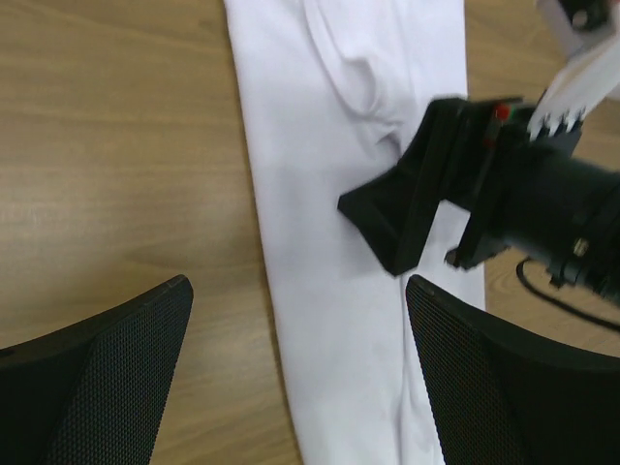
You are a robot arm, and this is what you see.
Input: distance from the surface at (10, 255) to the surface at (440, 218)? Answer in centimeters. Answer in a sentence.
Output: My estimate is 31.1 centimeters.
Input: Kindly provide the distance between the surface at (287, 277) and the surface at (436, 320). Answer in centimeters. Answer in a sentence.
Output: The distance is about 16.3 centimeters.
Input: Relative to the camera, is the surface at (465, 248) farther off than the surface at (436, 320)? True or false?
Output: True
